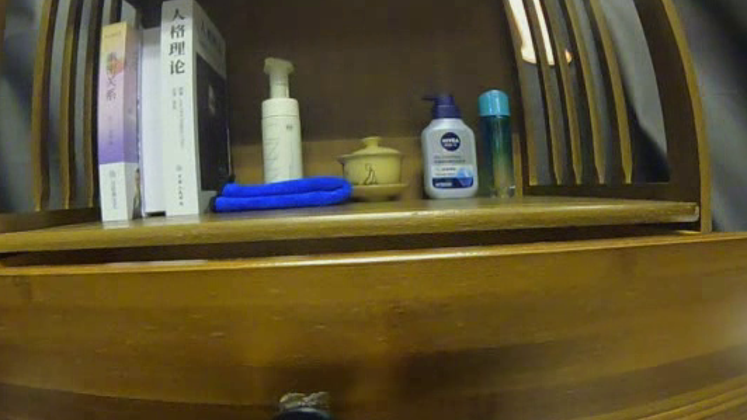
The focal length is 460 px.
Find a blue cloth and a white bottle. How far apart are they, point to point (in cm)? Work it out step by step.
Blue cloth: pixel (337, 188), depth ~ 45.9 cm
White bottle: pixel (450, 156), depth ~ 49.8 cm
Gap across the image ~ 14.3 cm
Depth gap = 49.8 - 45.9 = 3.9 cm
Distance = sqrt(gap across the image**2 + depth gap**2) = sqrt(14.3**2 + 3.9**2) = 14.8 cm
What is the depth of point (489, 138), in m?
0.494
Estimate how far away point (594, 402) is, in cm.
15.5
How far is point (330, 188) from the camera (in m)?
0.459
